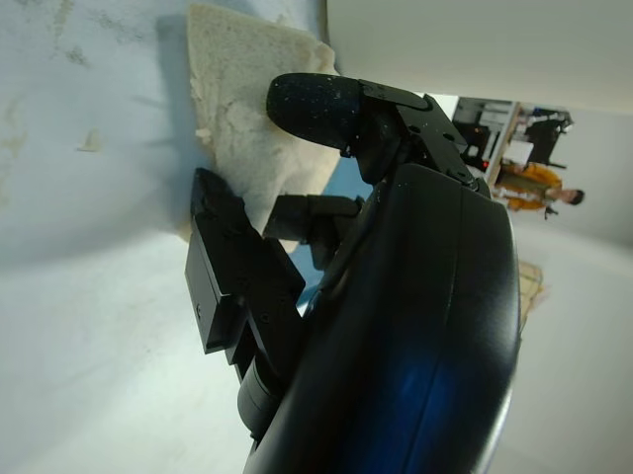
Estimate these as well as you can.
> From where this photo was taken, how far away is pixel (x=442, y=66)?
0.151 metres.
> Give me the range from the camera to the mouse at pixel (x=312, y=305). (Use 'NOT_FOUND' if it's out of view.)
NOT_FOUND
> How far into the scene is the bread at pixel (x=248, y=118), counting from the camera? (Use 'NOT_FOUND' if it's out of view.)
0.123 metres.
